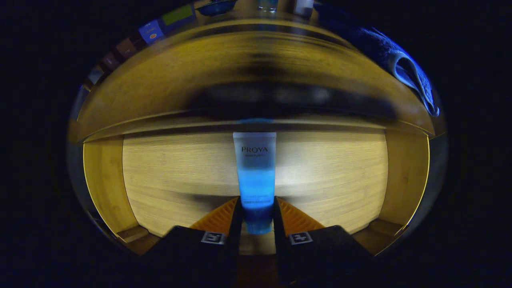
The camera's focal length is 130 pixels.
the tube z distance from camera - 108 mm.
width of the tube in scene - 32 mm.
